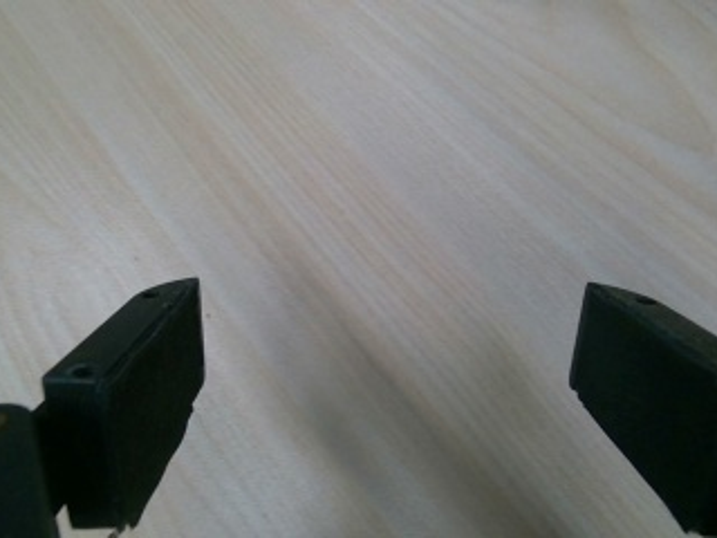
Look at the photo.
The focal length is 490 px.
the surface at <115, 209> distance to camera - 14.7cm
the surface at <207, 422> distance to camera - 13.1cm
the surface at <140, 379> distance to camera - 6.9cm
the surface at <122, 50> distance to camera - 16.0cm
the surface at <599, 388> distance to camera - 8.8cm
